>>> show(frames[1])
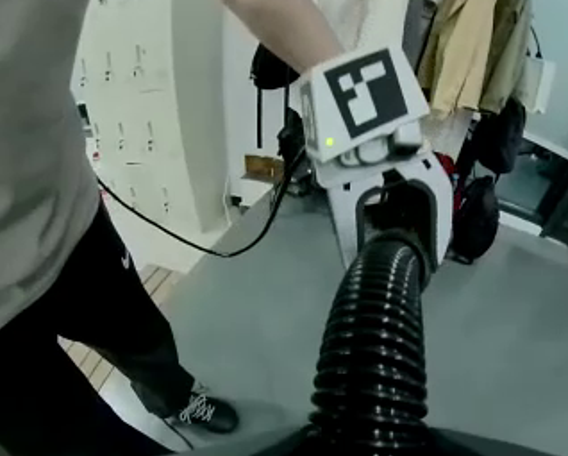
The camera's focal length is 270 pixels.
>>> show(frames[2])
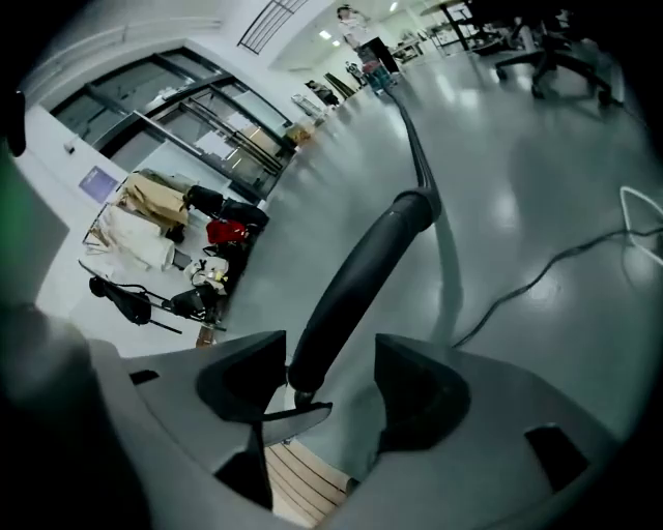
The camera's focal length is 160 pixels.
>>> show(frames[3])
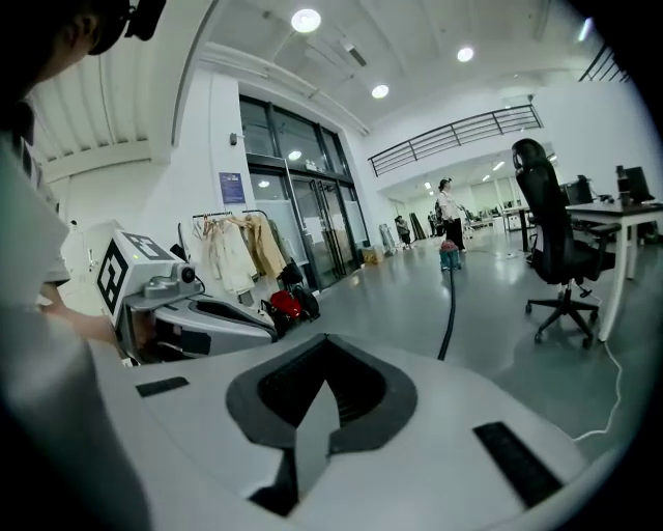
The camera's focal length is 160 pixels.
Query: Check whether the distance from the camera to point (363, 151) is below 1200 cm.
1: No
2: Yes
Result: 2: Yes
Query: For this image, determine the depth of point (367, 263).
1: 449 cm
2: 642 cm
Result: 1: 449 cm
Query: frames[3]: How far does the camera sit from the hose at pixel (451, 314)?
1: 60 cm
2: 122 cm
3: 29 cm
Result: 2: 122 cm
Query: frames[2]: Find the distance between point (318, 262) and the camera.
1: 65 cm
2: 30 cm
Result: 1: 65 cm
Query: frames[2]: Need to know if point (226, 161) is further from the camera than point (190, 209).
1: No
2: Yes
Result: 2: Yes
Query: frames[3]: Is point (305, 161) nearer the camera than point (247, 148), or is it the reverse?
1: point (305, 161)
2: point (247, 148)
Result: 2: point (247, 148)
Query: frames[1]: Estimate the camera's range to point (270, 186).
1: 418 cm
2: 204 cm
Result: 2: 204 cm
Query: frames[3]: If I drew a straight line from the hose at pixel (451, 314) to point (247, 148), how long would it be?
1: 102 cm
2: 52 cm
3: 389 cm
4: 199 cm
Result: 3: 389 cm
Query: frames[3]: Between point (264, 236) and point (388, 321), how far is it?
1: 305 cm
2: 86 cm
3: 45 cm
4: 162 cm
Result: 4: 162 cm
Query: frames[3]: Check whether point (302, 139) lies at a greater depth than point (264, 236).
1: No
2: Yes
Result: 2: Yes
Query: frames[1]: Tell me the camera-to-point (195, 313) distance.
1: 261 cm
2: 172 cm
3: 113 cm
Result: 3: 113 cm
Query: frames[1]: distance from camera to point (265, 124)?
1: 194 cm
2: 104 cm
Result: 1: 194 cm
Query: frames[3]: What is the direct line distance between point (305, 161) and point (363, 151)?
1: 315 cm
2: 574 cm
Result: 1: 315 cm
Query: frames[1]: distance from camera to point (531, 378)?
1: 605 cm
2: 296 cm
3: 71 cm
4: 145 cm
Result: 3: 71 cm
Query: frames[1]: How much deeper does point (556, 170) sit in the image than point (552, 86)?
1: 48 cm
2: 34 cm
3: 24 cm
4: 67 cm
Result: 3: 24 cm
